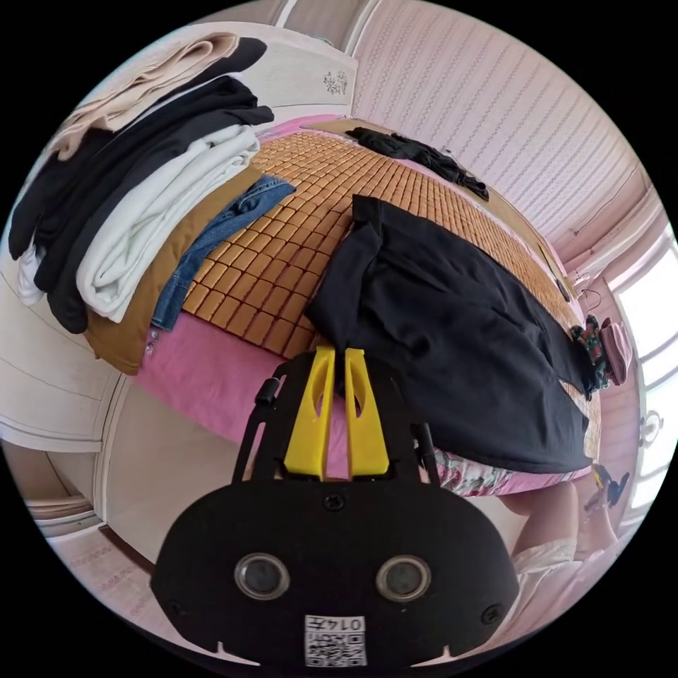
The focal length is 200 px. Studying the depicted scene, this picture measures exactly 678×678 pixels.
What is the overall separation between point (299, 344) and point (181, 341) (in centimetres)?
14.4

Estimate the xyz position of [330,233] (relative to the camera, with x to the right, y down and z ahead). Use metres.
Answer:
(-0.021, -0.186, 0.297)

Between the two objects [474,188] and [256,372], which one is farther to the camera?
[474,188]

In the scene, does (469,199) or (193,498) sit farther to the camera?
(469,199)

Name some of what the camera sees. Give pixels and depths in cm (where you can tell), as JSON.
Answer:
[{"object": "black long pants", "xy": [451, 338], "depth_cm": 26.1}, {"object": "black garment", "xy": [423, 155]}, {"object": "pink sheet", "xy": [204, 374], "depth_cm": 18.7}]

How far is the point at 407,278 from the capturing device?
0.270 metres

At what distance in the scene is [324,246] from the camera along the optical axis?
0.926 feet

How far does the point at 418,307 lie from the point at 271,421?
243mm

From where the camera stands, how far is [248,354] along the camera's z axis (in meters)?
0.207

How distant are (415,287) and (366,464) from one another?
0.257 meters

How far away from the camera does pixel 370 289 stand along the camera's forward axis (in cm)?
24.8

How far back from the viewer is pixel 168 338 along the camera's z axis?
0.183m

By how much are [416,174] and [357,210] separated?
0.576 m

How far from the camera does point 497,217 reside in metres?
0.733

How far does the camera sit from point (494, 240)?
56.6 cm

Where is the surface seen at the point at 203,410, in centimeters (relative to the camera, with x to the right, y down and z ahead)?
(-15.0, 6.9, 17.6)

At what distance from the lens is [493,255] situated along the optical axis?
1.649 feet

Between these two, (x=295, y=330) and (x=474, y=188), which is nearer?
(x=295, y=330)
